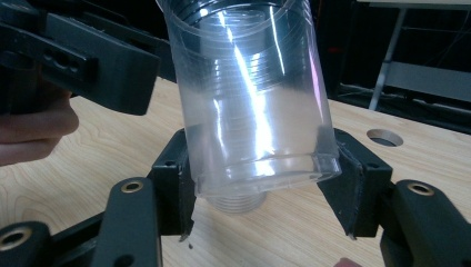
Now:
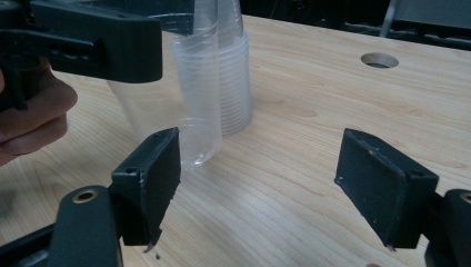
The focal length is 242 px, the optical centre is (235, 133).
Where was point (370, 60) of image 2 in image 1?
[375, 135]
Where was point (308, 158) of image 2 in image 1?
[326, 246]
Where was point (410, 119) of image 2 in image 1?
hidden
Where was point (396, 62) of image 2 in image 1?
[400, 141]
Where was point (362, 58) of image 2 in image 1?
[368, 133]
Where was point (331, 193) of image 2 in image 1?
out of view
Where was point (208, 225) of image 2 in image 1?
out of view
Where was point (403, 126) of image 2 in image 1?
hidden
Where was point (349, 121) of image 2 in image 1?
hidden
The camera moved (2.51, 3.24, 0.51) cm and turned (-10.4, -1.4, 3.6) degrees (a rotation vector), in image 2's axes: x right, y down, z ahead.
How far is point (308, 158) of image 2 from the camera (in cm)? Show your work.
Match in image 1: (326, 246)
Lens distortion: small
With the camera's turn undone = (326, 246) rotated by (10.4, 1.4, -3.6) degrees = (332, 191)
Disparity in y = 191 - 158 = 33 px
Pixels from centre = 191 - 133 = 58 px
Depth = (focal length * move down - pixels from centre * move ahead) / disparity = (242 * 3.24 - 58 * 0.51) / 33 = (784.08 - 29.58) / 33 = 754.5 / 33 = 22.9 cm
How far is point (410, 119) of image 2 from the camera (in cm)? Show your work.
Match in image 1: hidden, so can't triangulate
Depth by eye ≈ 25.3 cm
